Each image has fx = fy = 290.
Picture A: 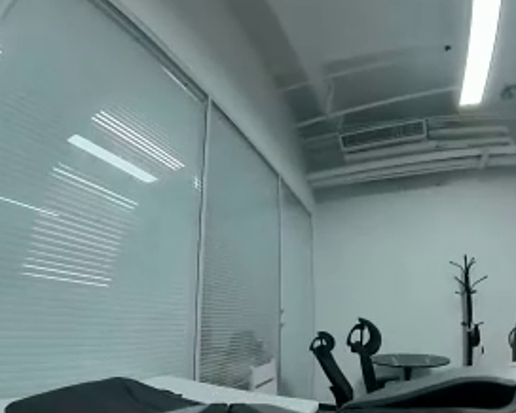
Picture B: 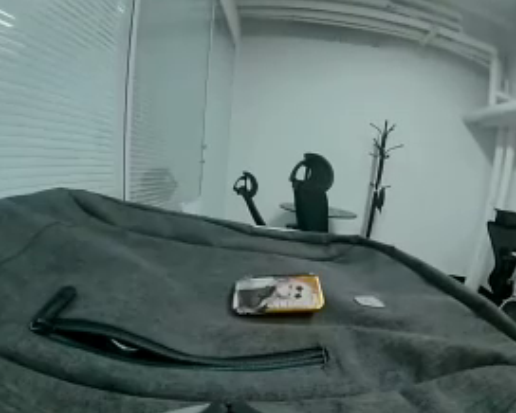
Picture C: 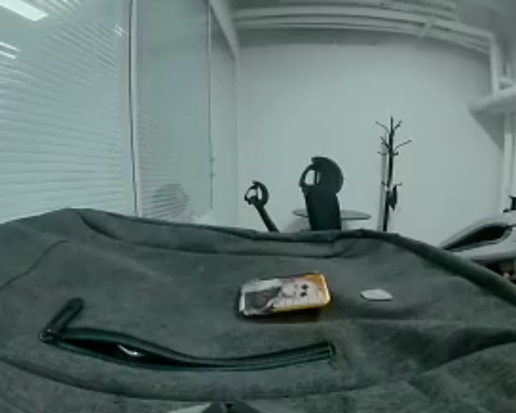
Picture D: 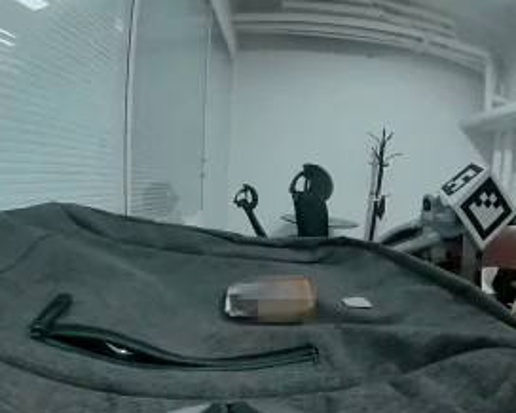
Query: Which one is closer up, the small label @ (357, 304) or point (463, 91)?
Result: small label @ (357, 304)
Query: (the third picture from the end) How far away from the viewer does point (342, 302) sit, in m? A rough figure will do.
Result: 0.2
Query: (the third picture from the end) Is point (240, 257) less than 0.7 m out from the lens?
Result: yes
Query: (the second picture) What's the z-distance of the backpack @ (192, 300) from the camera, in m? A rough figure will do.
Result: 0.2
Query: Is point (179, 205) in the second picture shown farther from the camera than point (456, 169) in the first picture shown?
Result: no
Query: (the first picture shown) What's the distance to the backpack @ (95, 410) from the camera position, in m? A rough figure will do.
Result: 0.4
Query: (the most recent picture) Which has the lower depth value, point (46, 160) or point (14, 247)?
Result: point (14, 247)
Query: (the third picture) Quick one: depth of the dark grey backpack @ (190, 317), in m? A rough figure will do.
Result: 0.2
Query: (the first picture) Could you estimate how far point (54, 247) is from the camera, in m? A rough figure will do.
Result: 0.7
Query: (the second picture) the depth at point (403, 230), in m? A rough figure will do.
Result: 3.3
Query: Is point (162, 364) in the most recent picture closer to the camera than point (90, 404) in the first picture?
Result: yes
